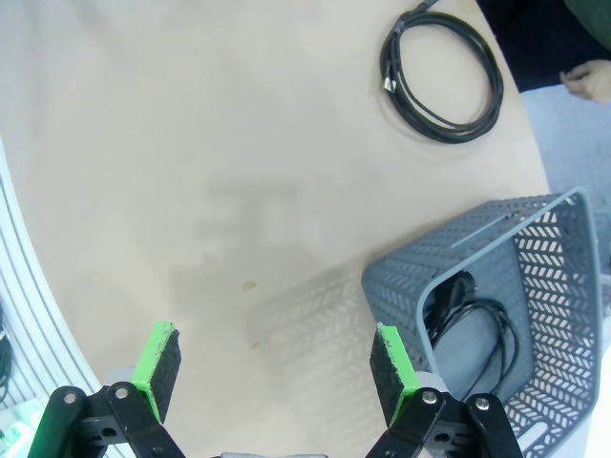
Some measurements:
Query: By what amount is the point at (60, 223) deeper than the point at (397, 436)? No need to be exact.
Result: 20 centimetres
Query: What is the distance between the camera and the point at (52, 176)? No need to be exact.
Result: 27 centimetres
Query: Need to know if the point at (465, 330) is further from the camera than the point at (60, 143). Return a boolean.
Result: true
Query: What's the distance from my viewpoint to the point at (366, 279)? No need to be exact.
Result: 33 centimetres
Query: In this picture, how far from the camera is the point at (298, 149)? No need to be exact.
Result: 32 centimetres
